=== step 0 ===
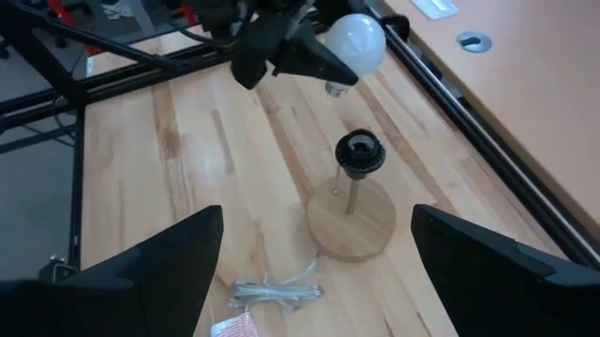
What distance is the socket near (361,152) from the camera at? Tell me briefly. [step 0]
The camera is 32.8cm from the socket near (361,152).

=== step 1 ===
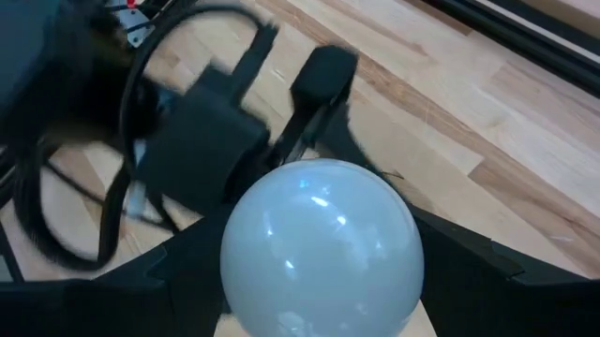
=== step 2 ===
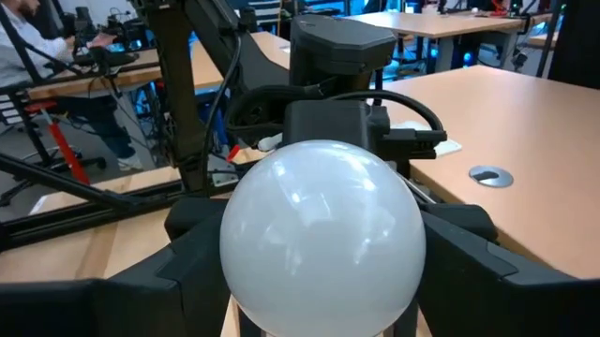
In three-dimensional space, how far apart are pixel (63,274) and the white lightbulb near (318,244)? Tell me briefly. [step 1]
Just about 55.8cm.

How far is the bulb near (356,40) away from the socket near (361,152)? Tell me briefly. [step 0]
I'd say 11.1cm.

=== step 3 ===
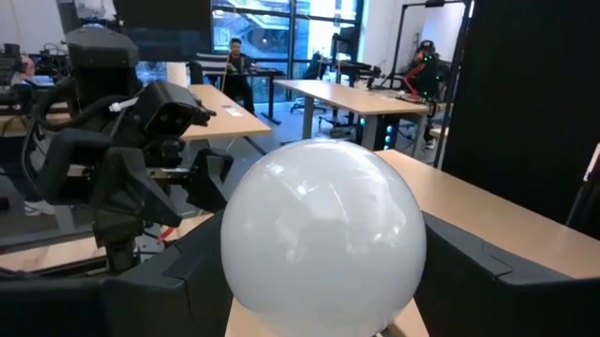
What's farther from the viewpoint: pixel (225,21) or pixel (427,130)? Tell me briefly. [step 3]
Pixel (225,21) sits farther back.

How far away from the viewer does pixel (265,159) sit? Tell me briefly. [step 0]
Approximately 59.6cm.

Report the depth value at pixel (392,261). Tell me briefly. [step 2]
Roughly 7.5cm from the viewpoint.

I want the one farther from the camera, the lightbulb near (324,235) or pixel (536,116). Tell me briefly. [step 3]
Pixel (536,116), it's more distant.

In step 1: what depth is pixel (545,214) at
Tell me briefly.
31.6cm from the camera.

